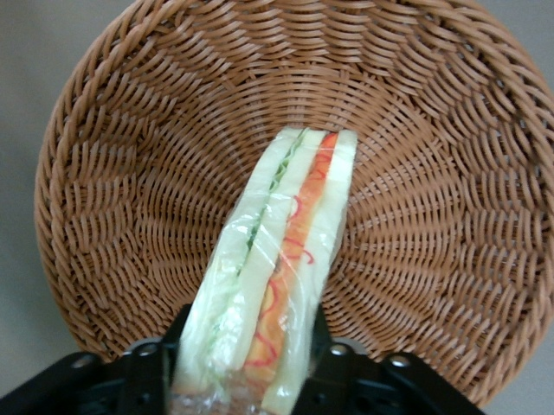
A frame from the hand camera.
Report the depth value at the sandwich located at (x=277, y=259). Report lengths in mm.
142 mm.
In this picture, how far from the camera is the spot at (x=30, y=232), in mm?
257 mm.
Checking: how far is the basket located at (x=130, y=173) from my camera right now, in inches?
8.6 in.
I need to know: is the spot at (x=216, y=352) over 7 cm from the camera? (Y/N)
Y.
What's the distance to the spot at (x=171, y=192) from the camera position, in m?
0.226 m.
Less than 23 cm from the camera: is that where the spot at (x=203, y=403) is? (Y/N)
Y.
